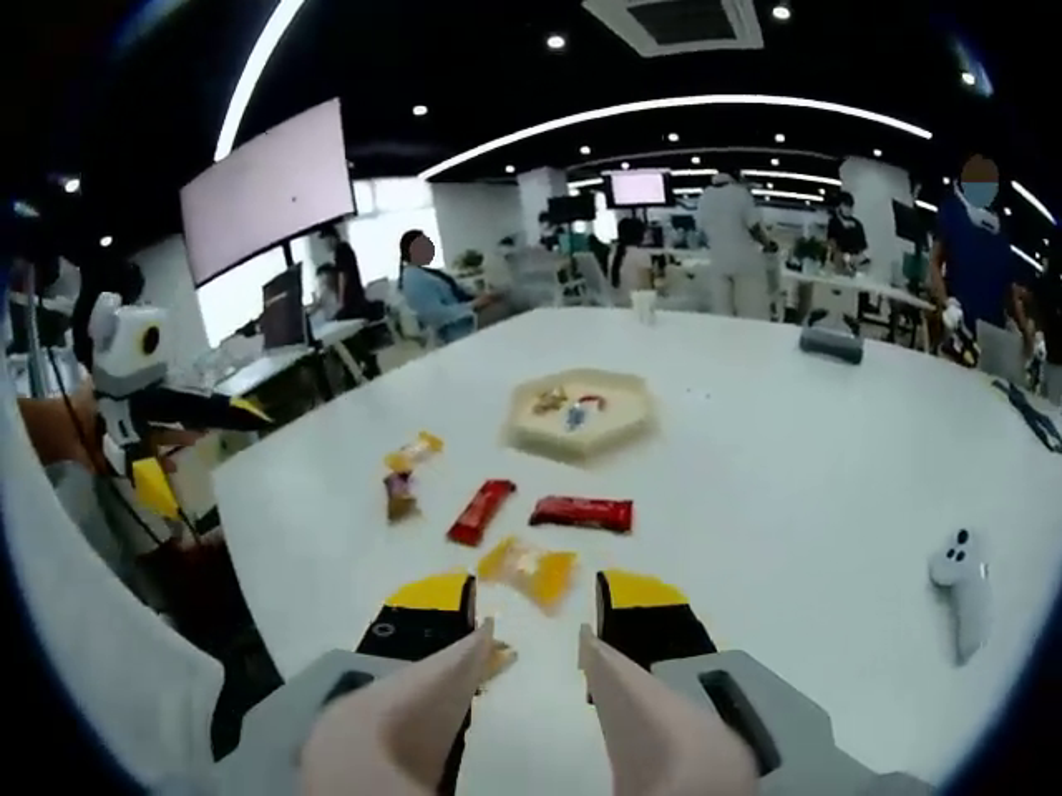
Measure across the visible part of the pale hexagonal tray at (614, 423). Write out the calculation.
Real size ≈ 19.5 cm
Edges: (508, 416), (654, 416)
Size in the image = 654 − 508 = 146 px
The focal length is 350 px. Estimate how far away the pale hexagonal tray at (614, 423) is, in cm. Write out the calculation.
Depth = focal length × real size / size in the image = 350 × 19.5 / 146 = 46.7 cm
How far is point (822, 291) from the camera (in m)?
1.809
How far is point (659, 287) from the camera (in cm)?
242.9
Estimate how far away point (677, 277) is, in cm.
243.3
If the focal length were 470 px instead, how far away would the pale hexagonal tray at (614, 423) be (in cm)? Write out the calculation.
Depth = focal length × real size / size in the image = 470 × 19.5 / 146 = 62.8 cm
